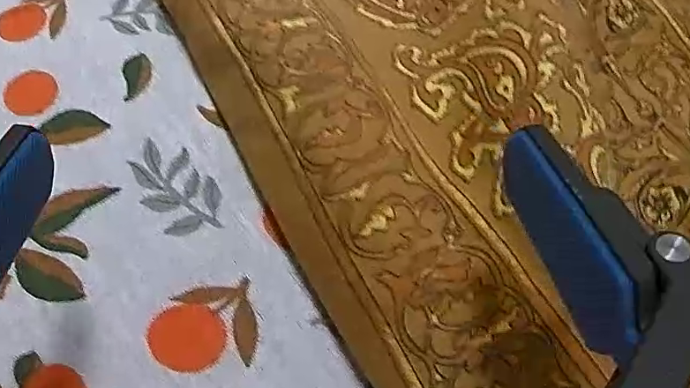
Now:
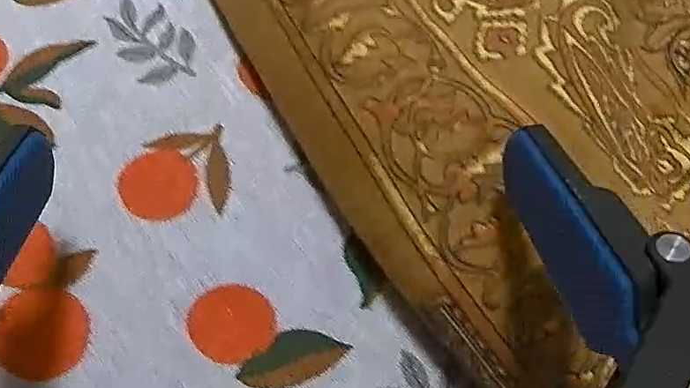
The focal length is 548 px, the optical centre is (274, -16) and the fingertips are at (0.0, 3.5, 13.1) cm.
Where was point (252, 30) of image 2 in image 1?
[275, 184]
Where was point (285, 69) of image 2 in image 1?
[306, 229]
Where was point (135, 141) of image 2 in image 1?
[163, 293]
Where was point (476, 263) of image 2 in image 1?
out of view
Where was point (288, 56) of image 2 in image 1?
[308, 220]
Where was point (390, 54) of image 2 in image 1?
[408, 225]
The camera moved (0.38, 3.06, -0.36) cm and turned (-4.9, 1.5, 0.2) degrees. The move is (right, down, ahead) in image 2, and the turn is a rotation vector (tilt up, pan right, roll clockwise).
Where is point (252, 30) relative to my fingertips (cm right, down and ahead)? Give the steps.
Same point in image 1: (275, 184)
Lens distortion: too large to triangulate
Estimated depth ≈ 15.7 cm
Right of the camera = (x - centre x) · depth / focal length = (252 - 274) · 15.7 / 548 = -0.6 cm
Down from the camera = (y - centre y) · depth / focal length = (30 - (-16)) · 15.7 / 548 = 1.3 cm
From the fingertips = (right, down, depth) - fingertips = (-0.6, 1.3, 15.7) - (0.0, 3.5, 13.1) = (-0.6, -2.2, 2.6) cm
Between the fingers? no
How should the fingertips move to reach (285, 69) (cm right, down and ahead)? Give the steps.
Same point in image 1: (306, 229)
Lens distortion: too large to triangulate
Estimated depth ≈ 14.6 cm
Right of the camera = (x - centre x) · depth / focal length = (285 - 274) · 14.6 / 548 = 0.3 cm
Down from the camera = (y - centre y) · depth / focal length = (69 - (-16)) · 14.6 / 548 = 2.3 cm
From the fingertips = (right, down, depth) - fingertips = (0.3, 2.3, 14.6) - (0.0, 3.5, 13.1) = (0.3, -1.2, 1.5) cm
Between the fingers? no
